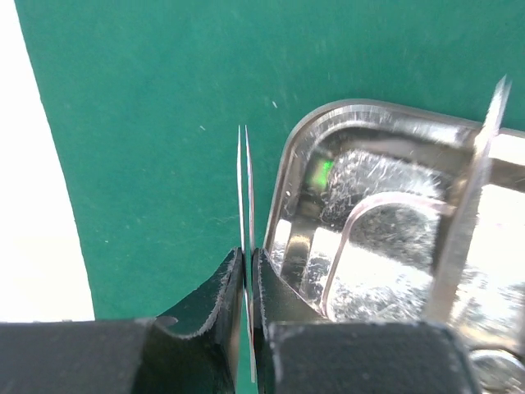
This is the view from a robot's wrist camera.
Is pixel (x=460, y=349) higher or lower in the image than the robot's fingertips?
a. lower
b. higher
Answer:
a. lower
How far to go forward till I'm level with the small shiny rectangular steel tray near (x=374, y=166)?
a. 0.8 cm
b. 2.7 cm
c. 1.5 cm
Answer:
b. 2.7 cm
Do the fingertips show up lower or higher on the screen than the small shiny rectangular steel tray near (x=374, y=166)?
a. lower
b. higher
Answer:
a. lower
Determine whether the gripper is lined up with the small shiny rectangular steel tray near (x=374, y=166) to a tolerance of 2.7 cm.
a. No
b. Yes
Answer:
a. No
